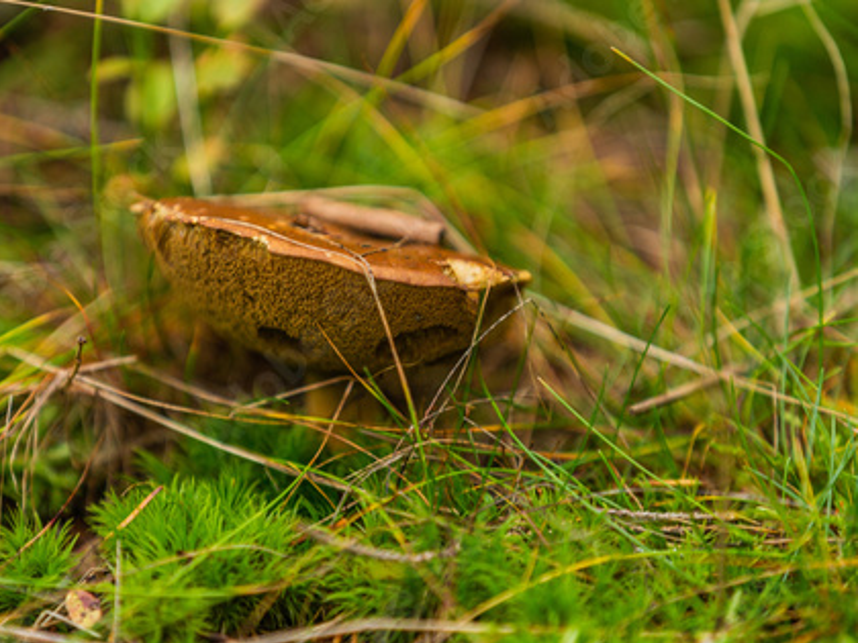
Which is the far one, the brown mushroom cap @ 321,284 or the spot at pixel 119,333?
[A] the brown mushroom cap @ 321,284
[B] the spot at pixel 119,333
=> B
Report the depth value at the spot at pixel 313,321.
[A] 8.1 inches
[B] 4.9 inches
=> A
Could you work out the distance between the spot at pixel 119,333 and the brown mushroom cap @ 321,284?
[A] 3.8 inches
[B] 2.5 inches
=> A
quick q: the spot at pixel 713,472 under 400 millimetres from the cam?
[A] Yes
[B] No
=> A
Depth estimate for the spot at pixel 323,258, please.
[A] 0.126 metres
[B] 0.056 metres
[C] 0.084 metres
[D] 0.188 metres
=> D
